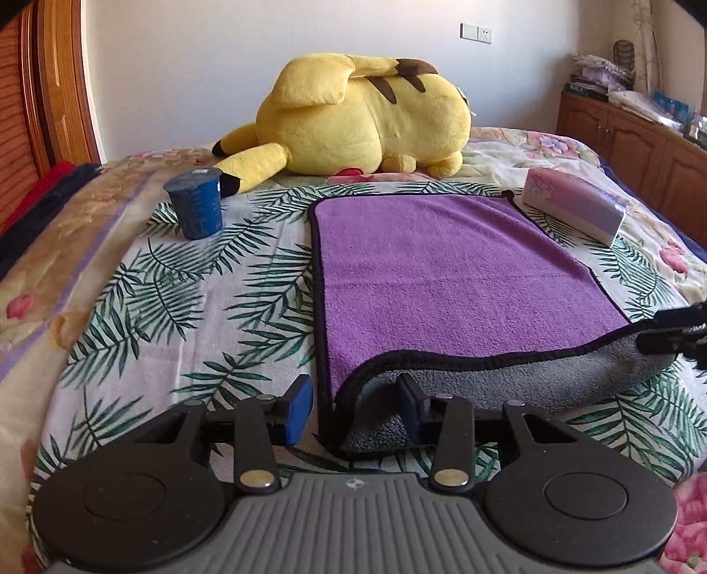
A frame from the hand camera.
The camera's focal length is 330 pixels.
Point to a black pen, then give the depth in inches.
Not in view
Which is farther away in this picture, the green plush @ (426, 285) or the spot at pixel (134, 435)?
Not in frame
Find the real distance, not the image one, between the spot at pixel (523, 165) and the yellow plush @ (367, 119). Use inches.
Approx. 16.2 inches
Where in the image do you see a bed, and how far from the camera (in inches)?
(186, 309), 9.5 inches
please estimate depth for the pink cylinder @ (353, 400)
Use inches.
Not visible
